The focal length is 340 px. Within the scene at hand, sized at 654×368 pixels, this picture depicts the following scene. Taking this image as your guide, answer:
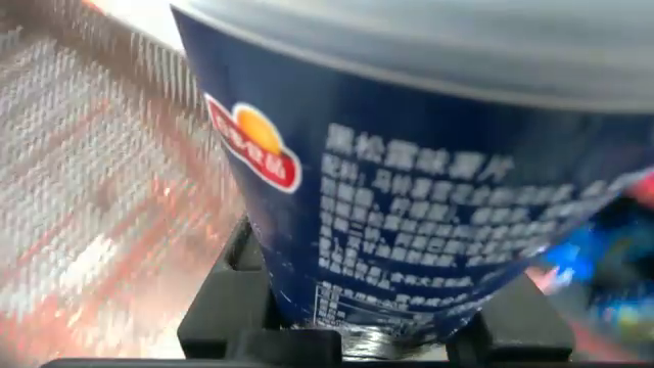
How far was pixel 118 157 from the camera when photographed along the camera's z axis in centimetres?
39.5

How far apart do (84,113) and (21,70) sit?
97 millimetres

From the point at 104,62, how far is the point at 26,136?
132 millimetres

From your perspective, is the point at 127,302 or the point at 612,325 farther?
the point at 612,325

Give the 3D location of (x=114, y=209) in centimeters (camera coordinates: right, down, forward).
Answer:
(-23.7, 2.3, 37.2)

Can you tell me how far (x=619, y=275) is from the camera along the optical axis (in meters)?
0.64

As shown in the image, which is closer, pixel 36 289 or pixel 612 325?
pixel 36 289

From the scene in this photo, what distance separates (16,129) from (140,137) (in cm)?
13.2

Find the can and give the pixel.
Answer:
(410, 204)

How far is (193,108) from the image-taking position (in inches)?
16.68

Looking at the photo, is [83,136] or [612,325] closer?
[83,136]

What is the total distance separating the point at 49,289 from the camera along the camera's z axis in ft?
1.09

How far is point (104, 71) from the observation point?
1.414 feet

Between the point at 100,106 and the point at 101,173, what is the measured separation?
3.63 inches

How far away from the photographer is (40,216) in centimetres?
35.4

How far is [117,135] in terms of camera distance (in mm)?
405

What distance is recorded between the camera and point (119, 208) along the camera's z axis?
1.223 ft

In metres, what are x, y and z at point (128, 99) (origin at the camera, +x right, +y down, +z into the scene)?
(-0.254, -0.114, 0.424)
